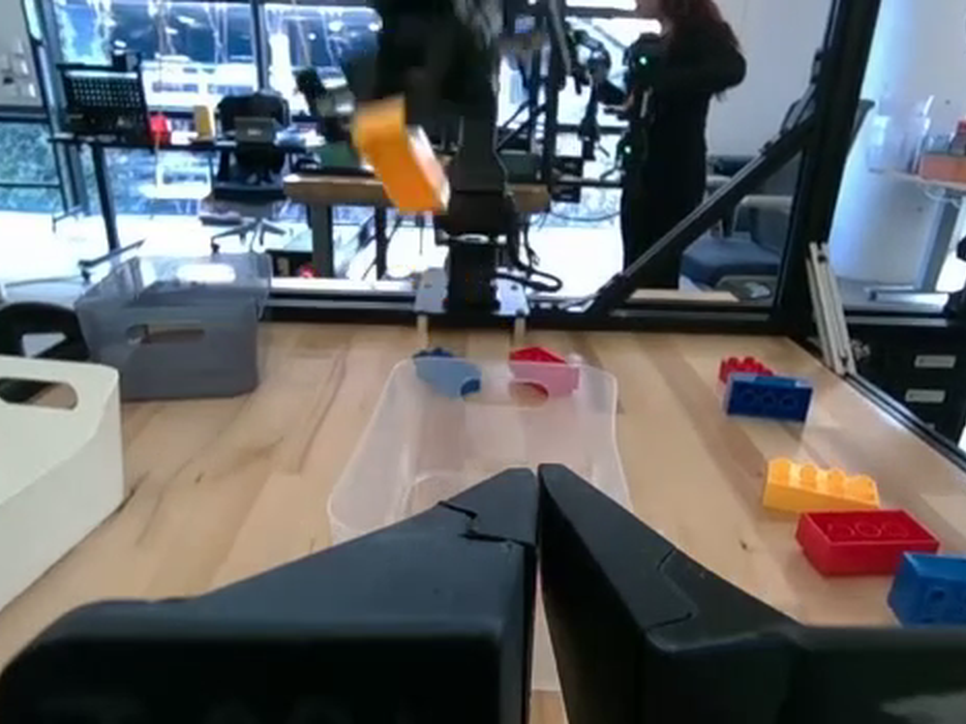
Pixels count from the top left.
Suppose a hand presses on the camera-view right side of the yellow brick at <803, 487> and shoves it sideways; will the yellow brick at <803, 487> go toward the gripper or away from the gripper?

Toward the gripper

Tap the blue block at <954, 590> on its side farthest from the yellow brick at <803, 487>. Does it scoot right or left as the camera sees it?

Left

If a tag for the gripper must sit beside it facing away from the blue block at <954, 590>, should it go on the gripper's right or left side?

Left

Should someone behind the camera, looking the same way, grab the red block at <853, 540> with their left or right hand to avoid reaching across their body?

Right

